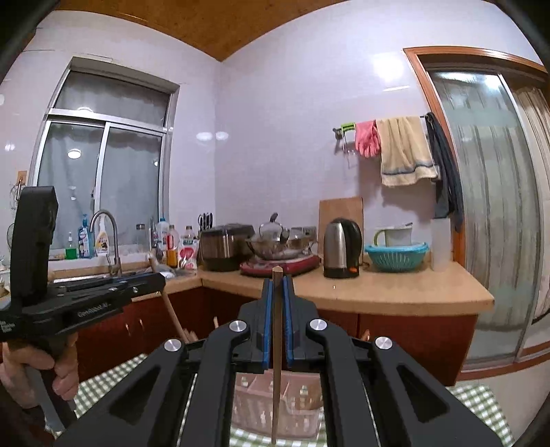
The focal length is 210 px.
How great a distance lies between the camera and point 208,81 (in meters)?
1.639

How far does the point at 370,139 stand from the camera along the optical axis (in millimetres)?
893

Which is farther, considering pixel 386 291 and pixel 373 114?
pixel 373 114

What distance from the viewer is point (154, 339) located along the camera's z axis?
2.287 ft

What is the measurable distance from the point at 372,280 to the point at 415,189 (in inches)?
22.08

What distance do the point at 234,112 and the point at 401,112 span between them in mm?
1330

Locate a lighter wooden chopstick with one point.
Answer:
[276, 371]

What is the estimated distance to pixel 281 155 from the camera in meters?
1.340

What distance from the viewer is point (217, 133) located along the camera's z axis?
1.723 m

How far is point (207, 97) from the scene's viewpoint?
1.638 metres

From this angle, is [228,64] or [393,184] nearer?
[393,184]

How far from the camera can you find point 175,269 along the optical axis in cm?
111.3

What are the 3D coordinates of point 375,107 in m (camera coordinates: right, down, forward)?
(0.568, -0.715, 0.956)

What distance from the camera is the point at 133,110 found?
1250mm

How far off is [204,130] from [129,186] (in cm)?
81.2

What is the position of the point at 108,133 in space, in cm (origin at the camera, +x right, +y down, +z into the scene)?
(-126.2, -74.0, 106.9)

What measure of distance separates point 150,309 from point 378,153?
4.165 feet
